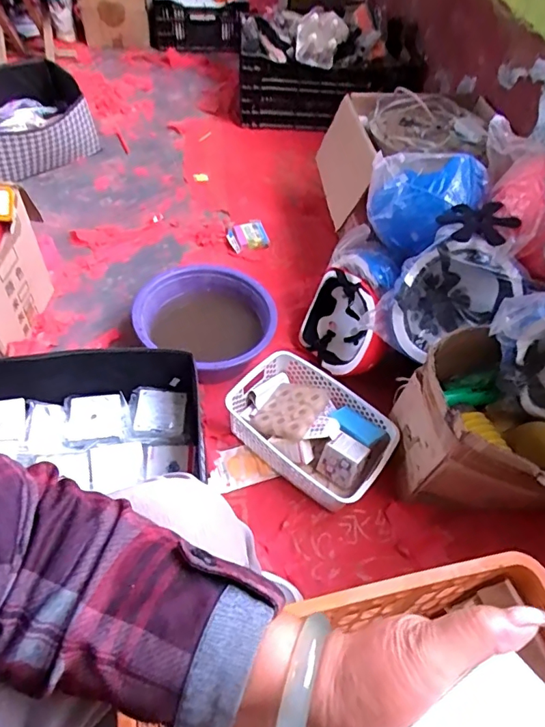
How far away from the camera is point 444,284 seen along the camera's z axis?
0.920 meters

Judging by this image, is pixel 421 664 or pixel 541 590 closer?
pixel 421 664

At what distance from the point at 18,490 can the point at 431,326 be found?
2.536 ft

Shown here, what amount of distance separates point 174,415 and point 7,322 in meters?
0.411

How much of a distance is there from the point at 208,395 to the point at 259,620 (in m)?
0.771

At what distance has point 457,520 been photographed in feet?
2.823

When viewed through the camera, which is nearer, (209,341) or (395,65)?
(209,341)

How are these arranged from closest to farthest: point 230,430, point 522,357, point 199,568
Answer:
point 199,568 < point 522,357 < point 230,430

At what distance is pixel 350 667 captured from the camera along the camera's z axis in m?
0.230

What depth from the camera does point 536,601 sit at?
52.5 cm

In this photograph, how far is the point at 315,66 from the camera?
150.1cm

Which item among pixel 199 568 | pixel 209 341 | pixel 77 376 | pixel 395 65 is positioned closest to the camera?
pixel 199 568

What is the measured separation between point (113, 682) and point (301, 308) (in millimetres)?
1010

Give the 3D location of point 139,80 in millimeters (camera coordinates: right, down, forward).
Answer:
(-572, -1215, 2050)

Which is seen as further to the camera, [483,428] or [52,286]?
[52,286]

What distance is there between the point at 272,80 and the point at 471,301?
1.069m

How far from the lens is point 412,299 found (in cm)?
89.7

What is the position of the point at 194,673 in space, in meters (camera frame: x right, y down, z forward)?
(-0.039, 0.156, 0.240)

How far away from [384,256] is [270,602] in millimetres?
825

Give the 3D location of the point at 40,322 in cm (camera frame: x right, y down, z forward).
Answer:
(-52.6, -9.2, 108.1)

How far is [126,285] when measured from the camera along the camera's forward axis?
47.88 inches

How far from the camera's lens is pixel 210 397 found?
1.003 meters

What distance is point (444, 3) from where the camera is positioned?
4.700 ft
